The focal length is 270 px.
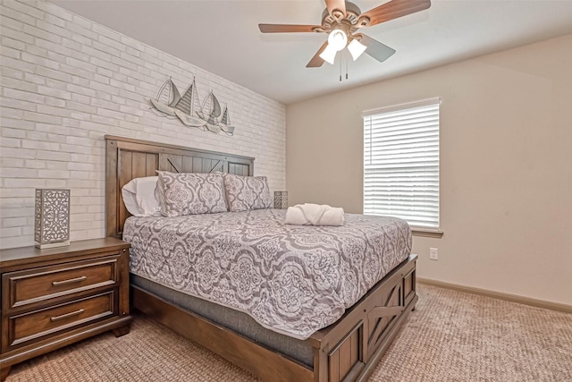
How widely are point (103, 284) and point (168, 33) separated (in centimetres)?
225

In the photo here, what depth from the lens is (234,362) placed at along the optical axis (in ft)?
4.91

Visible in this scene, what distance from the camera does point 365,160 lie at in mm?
3732

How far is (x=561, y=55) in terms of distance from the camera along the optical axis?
2.52m

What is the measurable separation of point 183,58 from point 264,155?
1.71m

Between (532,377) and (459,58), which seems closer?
(532,377)

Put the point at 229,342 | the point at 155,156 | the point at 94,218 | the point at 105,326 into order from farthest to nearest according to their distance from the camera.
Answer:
the point at 155,156
the point at 94,218
the point at 105,326
the point at 229,342

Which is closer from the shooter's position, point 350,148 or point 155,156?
point 155,156

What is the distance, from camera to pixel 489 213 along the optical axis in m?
2.86

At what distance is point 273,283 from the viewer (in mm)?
1259

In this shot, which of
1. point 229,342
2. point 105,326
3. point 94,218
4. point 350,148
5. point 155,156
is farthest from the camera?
point 350,148

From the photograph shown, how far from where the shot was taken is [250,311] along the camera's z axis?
135 cm

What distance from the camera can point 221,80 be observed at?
3.52m

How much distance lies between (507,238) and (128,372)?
11.4 feet

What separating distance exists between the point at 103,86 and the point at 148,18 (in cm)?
72

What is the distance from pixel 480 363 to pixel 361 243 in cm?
118

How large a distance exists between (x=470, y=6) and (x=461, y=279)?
265 centimetres

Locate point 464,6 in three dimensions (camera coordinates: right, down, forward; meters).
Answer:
(1.41, -1.45, 2.13)

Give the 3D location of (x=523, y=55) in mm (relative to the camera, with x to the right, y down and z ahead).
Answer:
(2363, -1353, 2689)

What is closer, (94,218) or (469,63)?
(94,218)

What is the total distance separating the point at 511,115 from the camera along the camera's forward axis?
2.74 m

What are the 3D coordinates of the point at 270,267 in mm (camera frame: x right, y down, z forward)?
(-74, 365, 1281)

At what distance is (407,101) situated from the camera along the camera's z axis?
3.36m
